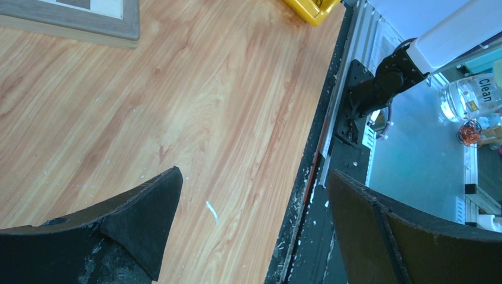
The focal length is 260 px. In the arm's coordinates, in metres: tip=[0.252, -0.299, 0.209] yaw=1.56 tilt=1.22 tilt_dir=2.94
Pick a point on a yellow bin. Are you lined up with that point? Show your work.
Yellow bin: pixel (314, 17)
Going straight down, the gripper lands at: (179, 197)
Error right in the image ~ 0.208 m
Error up in the image ~ 0.336 m
Image right, in the arm's axes = (cos(yaw), sin(yaw)) = (cos(1.56), sin(1.56)) = (0.011, 1.000)
Image up, in the arm's axes = (-sin(yaw), cos(yaw)) = (-1.000, 0.011)
Move = error right * image right + error up * image up = 0.208 * (0.011, 1.000) + 0.336 * (-1.000, 0.011) = (-0.334, 0.212) m
Goal = tip + move = (0.252, -0.299) + (-0.334, 0.212) = (-0.082, -0.087) m
Length of the move = sqrt((-0.334)**2 + 0.212**2) = 0.396 m
Lined up (within 0.02 m)? 0.396 >= 0.02, so no
